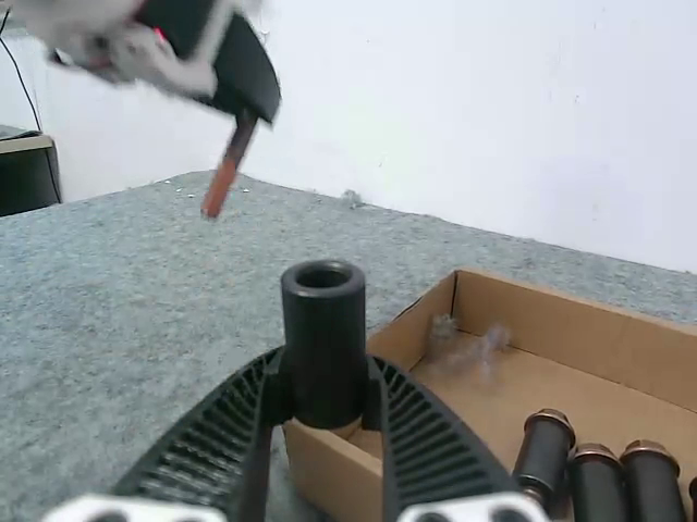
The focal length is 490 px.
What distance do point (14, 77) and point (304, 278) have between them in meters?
1.294

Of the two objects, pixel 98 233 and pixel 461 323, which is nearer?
pixel 461 323

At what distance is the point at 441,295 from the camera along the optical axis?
0.980ft

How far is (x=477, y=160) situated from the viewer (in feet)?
1.593

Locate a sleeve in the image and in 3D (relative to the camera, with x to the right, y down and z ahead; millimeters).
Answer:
(325, 321), at (-7, 13, 102)

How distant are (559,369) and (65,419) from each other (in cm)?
26.5

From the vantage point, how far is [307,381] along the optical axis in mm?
110

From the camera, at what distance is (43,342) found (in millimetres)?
311

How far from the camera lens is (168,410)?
0.849 feet

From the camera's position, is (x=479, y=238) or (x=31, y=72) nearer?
(x=479, y=238)

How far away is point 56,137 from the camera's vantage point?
103.7 centimetres

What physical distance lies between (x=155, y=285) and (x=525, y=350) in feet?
0.902

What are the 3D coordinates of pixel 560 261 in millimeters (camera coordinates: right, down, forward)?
(179, 0, 437)

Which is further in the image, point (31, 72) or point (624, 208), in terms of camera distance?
point (31, 72)

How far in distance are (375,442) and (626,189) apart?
0.322m

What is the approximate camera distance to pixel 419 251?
45.6 cm

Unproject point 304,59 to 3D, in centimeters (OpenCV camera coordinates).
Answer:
(-6.3, -23.4, 56.7)

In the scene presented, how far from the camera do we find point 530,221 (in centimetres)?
47.5
